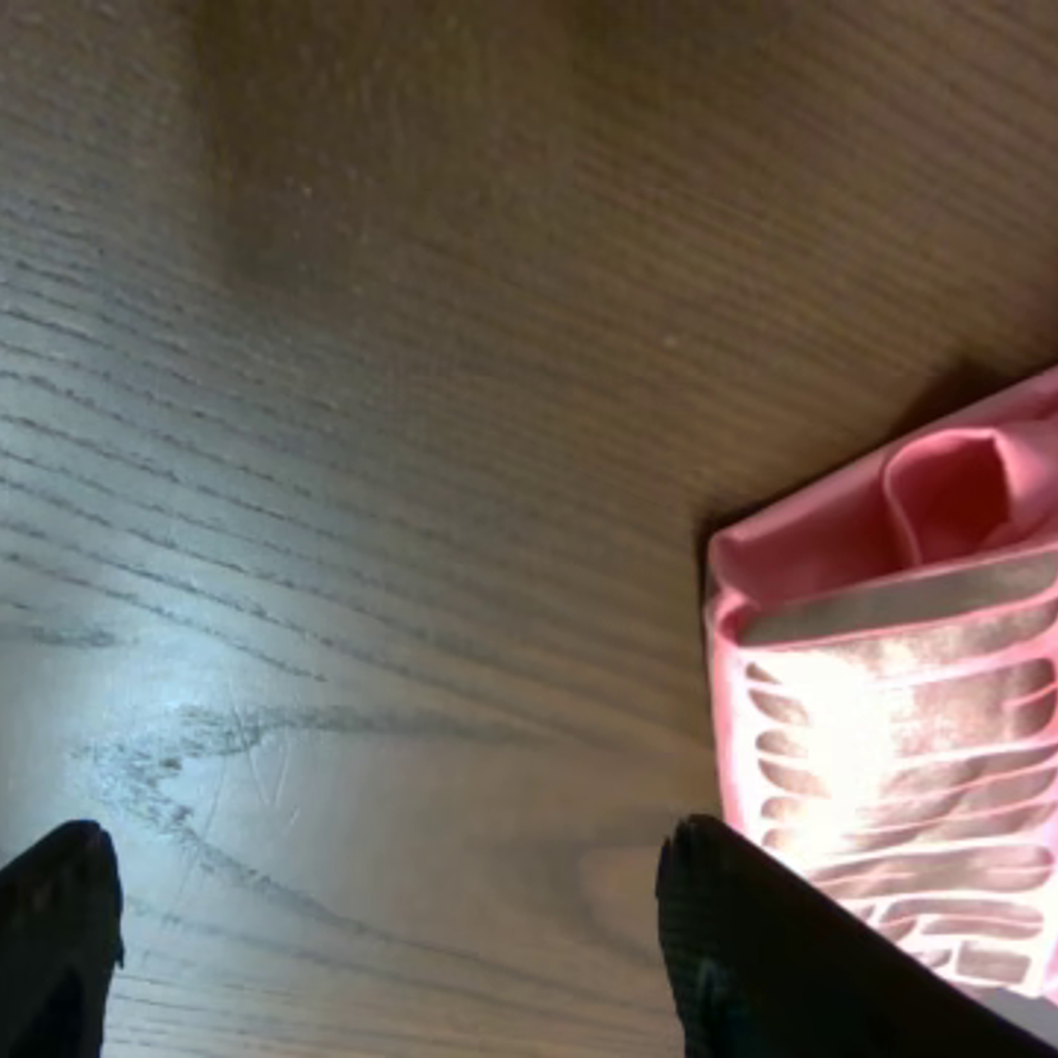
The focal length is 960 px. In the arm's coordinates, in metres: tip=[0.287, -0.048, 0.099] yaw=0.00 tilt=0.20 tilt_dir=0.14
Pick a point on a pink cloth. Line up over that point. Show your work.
Pink cloth: pixel (1021, 606)
Spot straight below the gripper: (280, 473)
Gap right in the picture ≈ 0.144 m
Gap up in the picture ≈ -0.022 m
Picture right, in the arm's axes = (cos(yaw), sin(yaw)) = (cos(0.00), sin(0.00)) = (1.000, 0.000)
Picture up, in the arm's axes = (-sin(yaw), cos(yaw)) = (0.000, 1.000)
Move = gap right × picture right + gap up × picture up = 0.144 × (1.000, 0.000) + (-0.022) × (0.000, 1.000) = (0.144, -0.022) m
New position = tip + move = (0.287, -0.048) + (0.144, -0.022) = (0.431, -0.070) m
Distance to move = √(0.144² + (-0.022)²) = 0.146 m
Lined up to begin with (within 0.02 m)? 0.146 ≥ 0.02, so no
